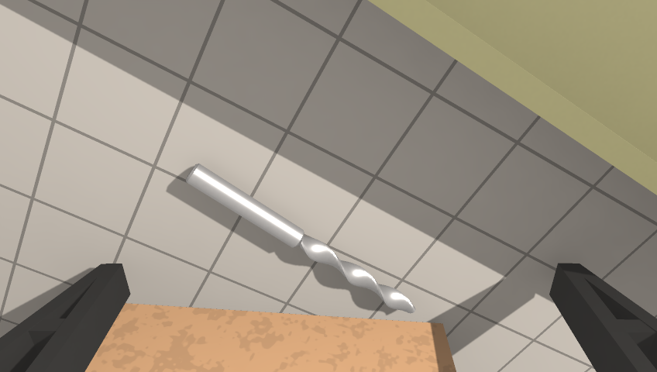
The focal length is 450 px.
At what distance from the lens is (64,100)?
0.086 metres

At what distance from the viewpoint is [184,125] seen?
3.49 inches

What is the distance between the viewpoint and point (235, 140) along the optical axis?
0.090 metres

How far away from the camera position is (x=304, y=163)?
0.303 ft

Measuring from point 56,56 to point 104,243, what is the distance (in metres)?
0.043

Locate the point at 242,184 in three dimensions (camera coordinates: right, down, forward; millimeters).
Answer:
(-18, 0, 95)

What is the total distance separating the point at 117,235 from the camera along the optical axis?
10.2 centimetres

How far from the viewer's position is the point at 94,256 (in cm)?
10.5

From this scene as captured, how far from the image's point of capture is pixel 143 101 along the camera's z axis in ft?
0.283

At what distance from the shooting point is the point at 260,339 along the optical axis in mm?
104

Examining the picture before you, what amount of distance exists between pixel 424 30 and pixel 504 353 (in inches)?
3.74

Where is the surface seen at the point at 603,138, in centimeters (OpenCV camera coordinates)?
(4.1, -0.7, 6.7)

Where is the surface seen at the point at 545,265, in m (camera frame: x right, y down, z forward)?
(0.051, 0.019, 0.105)

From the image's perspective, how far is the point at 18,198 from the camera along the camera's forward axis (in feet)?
0.319
